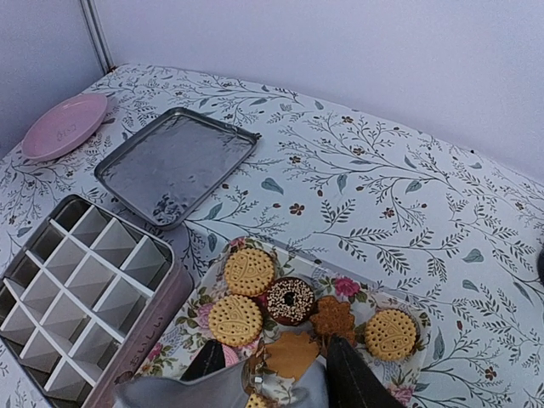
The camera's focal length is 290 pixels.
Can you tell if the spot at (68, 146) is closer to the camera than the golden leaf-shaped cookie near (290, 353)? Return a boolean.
False

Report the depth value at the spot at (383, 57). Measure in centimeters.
I'd say 37.5 cm.

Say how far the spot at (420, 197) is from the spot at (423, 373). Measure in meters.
I'd say 0.208 m.

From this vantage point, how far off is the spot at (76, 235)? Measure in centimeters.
The depth is 25.5 cm.

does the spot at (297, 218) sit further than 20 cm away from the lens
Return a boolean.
True

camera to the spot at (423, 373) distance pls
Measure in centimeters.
Looks like 20.5 cm.

